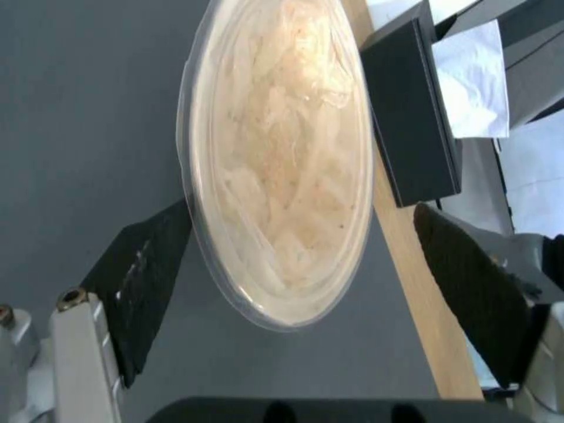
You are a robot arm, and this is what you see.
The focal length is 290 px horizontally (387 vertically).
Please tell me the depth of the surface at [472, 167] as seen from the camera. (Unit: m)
About 2.431 m.
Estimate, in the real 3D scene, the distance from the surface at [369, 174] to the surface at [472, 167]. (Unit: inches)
Roughly 107.6 in in a straight line.
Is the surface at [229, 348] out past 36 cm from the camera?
nope
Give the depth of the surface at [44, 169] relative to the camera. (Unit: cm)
Roughly 12.8 cm.
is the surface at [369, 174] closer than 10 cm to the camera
nope
